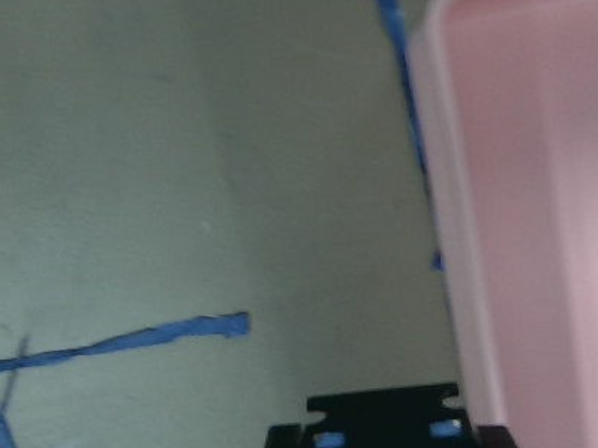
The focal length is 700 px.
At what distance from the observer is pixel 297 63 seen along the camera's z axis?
317 mm

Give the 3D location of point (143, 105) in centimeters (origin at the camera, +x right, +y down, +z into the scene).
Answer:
(-7.1, -5.4, 32.1)

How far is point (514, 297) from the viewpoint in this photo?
0.339 m

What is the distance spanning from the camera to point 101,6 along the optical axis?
1.022ft

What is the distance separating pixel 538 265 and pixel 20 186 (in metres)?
0.249

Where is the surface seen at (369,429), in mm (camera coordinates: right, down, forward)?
(14, 42, 141)

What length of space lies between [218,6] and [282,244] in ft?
0.372

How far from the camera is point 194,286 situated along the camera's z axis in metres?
0.340

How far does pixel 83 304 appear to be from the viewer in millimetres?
342

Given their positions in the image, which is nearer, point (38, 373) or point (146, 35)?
point (146, 35)

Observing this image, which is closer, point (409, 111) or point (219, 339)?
point (409, 111)

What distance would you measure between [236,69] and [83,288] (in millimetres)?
128

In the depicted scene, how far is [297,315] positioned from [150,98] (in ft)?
0.409

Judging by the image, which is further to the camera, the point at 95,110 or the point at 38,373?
the point at 38,373

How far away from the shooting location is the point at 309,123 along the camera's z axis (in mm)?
323

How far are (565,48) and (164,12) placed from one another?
7.22 inches

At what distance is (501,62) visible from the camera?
0.315 m

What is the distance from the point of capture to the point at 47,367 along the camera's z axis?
0.349 metres

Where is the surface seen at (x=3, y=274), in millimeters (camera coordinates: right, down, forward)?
(-140, 24, 338)

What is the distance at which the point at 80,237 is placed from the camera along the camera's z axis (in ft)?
1.098

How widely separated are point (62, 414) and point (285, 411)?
4.38 inches
